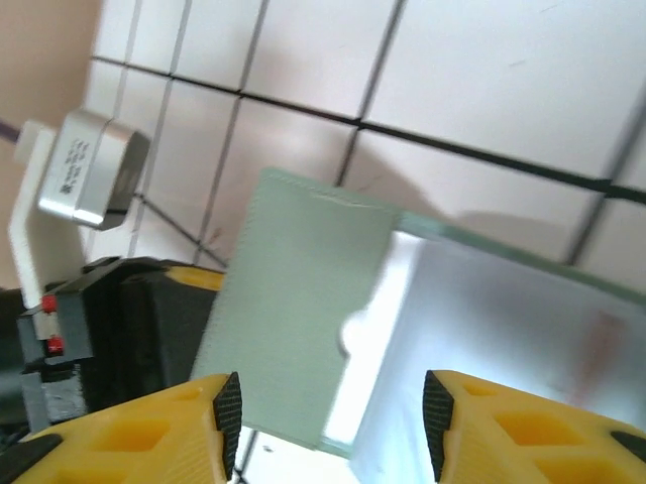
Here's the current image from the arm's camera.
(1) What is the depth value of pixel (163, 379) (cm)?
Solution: 16.2 centimeters
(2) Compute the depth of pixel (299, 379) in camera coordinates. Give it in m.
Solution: 0.155 meters
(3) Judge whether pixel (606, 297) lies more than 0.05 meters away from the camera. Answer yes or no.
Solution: yes
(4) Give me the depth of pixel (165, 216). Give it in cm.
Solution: 30.0 centimeters
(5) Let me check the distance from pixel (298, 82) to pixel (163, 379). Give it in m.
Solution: 0.157 meters
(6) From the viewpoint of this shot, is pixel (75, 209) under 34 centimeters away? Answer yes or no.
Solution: yes
